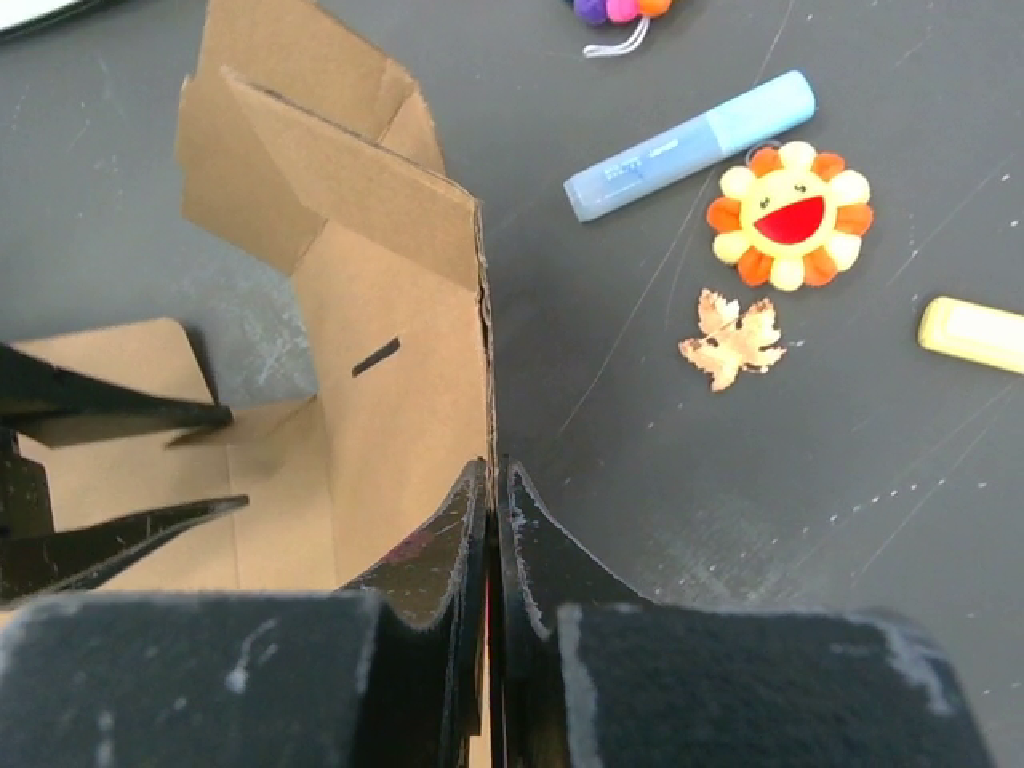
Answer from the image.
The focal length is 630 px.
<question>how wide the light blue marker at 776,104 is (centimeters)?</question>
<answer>About 2.2 cm across.</answer>
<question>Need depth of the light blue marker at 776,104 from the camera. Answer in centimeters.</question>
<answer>Roughly 28.1 cm from the viewpoint.</answer>
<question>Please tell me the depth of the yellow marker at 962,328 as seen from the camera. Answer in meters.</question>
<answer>Somewhere near 0.265 m.</answer>
